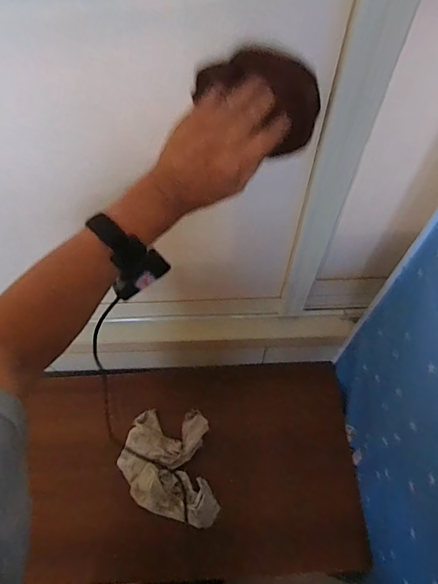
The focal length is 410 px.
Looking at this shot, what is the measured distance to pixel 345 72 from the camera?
37.4 centimetres

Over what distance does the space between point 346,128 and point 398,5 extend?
11.5 cm

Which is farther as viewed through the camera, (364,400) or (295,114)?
(364,400)

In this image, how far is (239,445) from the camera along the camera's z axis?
0.920 metres

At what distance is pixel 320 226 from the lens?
0.571 m

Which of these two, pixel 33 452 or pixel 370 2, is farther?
pixel 33 452

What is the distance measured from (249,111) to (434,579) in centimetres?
57.3

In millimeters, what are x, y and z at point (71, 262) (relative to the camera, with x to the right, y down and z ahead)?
(-144, -29, 397)

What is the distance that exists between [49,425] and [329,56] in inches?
32.07

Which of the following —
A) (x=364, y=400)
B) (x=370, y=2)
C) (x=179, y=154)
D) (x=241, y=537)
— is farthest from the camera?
(x=241, y=537)

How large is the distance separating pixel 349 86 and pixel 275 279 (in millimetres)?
383

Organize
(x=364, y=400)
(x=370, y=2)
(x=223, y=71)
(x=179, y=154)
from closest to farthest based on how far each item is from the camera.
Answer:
(x=370, y=2) < (x=223, y=71) < (x=179, y=154) < (x=364, y=400)

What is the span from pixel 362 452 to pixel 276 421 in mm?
202

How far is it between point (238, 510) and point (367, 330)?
1.641ft

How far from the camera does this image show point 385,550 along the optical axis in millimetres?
640

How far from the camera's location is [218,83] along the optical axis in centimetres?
37.3

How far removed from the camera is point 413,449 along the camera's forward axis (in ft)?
1.745

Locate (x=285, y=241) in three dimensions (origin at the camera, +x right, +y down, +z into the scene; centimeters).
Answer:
(10.9, -8.1, 66.4)

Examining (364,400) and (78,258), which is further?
(364,400)

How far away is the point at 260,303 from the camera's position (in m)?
0.791

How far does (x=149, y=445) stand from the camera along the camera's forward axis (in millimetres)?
821

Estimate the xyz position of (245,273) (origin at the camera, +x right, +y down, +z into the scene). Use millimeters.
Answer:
(48, -32, 728)

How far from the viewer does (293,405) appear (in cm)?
89.5
